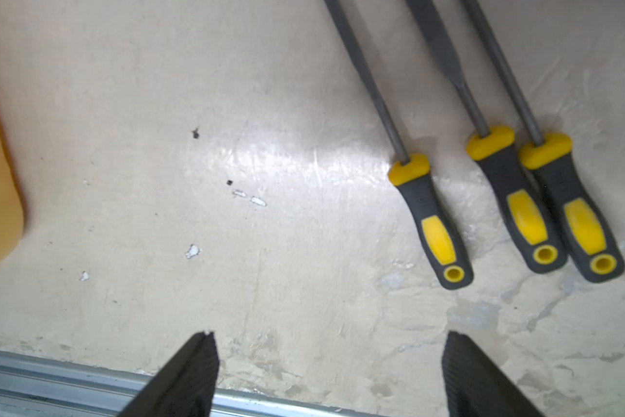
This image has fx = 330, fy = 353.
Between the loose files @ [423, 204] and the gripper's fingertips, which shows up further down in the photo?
the gripper's fingertips
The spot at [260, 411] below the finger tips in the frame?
yes
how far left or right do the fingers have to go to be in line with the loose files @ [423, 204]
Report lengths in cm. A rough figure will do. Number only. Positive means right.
4
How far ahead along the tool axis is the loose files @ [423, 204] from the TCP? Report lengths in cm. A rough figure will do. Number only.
5
